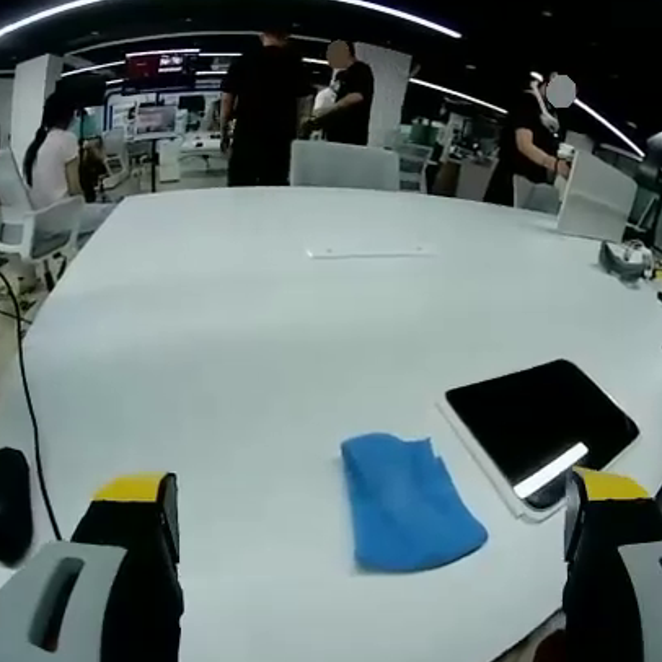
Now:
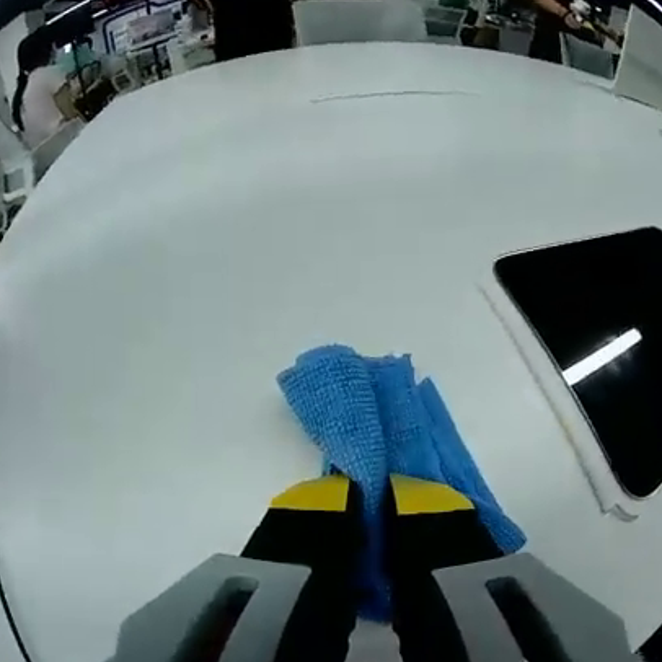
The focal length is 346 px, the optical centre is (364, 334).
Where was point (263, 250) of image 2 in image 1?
[305, 377]
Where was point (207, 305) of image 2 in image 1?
[274, 408]
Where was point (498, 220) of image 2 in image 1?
[451, 365]
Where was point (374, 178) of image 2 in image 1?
[371, 333]
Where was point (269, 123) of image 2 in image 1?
[287, 272]
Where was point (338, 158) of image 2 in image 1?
[344, 315]
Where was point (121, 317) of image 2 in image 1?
[203, 407]
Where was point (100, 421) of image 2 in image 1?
[197, 473]
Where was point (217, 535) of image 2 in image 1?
[299, 538]
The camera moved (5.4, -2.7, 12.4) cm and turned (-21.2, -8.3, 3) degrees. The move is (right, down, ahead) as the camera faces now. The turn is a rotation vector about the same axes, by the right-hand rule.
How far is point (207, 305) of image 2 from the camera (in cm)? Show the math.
Same point in image 1: (274, 408)
Lens distortion: too large to triangulate
Estimated depth: about 18.3 cm
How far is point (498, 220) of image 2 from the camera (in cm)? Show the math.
Same point in image 1: (451, 365)
Lens distortion: too large to triangulate
Estimated depth: about 22.4 cm
